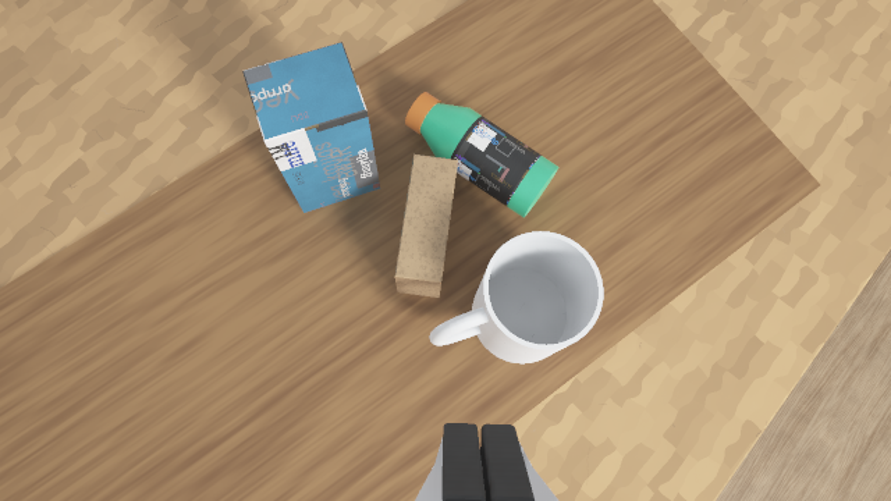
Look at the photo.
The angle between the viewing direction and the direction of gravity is 15 degrees.
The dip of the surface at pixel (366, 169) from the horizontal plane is 90 degrees.
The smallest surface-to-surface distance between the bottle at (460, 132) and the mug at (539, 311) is 3.3 cm.
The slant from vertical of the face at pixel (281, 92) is 90 degrees.
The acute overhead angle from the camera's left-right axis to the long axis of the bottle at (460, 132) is 36 degrees.
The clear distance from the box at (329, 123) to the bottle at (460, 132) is 3.3 cm.
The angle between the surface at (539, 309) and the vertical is 90 degrees.
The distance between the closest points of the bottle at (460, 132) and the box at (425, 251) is 0.4 cm.
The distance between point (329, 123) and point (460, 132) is 12.4 cm.
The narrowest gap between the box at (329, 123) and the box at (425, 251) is 2.6 cm.
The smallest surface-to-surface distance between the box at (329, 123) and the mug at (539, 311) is 11.0 cm.
